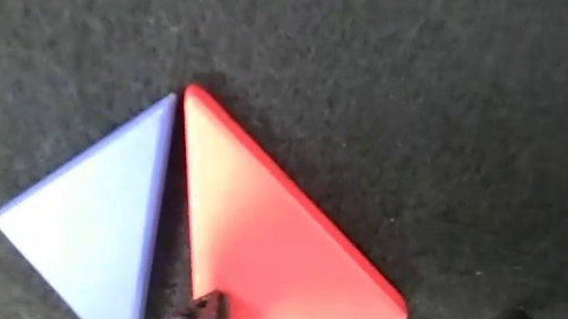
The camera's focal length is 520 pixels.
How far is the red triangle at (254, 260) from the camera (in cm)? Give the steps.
Actual size ≈ 3.8 cm
Opposite edges: (191, 263), (362, 255)
Size in pixels = √((362 - 191)² + (263 - 255)²) = 171 px
Depth = focal length · actual size / size in pixels = 520 · 3.8 / 171 = 11.6 cm
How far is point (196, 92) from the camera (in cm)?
9.9
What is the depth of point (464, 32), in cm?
9.5
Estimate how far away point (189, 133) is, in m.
0.101
